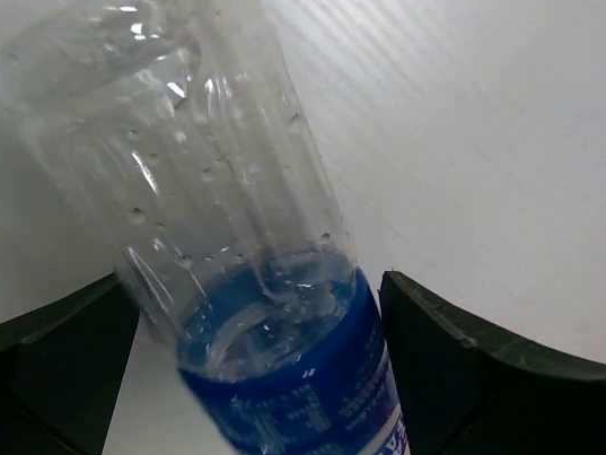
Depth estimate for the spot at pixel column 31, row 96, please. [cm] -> Looks like 12.7 centimetres.
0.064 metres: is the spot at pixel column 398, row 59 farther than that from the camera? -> yep
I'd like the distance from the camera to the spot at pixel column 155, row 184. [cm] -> About 14.6 centimetres from the camera.
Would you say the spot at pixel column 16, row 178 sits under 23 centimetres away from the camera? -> yep
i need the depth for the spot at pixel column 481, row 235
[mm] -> Looks like 188 millimetres.
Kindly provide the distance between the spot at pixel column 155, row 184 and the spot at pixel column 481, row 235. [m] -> Straight line: 0.132 metres.
